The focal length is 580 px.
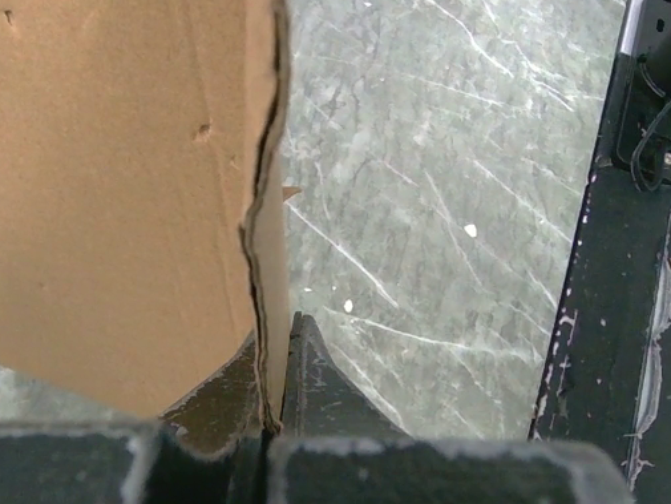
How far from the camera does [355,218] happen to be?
0.403 metres

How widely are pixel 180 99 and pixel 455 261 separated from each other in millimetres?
319

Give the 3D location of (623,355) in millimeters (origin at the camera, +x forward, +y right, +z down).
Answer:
(387, 192, 69)

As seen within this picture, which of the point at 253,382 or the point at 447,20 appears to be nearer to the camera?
the point at 253,382

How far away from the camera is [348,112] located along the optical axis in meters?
0.438

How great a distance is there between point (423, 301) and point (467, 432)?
8.7 cm

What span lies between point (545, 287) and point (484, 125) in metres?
0.135

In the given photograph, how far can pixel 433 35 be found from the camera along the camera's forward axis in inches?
18.93

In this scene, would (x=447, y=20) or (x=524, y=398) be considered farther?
(x=447, y=20)

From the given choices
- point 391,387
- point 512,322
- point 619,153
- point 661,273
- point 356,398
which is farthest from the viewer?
point 619,153

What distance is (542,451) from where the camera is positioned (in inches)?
1.33

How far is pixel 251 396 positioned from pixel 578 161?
0.422 metres

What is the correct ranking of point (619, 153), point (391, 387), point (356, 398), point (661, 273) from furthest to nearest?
point (619, 153) → point (661, 273) → point (391, 387) → point (356, 398)

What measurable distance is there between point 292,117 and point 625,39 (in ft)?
1.002

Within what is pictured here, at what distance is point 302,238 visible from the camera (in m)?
0.392

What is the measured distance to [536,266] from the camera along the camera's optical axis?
1.336 feet

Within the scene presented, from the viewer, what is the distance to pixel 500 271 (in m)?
0.402

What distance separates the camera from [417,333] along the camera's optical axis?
14.82 inches

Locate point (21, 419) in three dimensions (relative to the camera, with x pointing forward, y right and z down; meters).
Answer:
(0.324, -0.182, 0.097)

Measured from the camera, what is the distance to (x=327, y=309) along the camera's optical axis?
375 mm

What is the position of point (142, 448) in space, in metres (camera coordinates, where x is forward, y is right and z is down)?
(0.033, -0.011, 0.012)

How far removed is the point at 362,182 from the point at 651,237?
0.216 meters
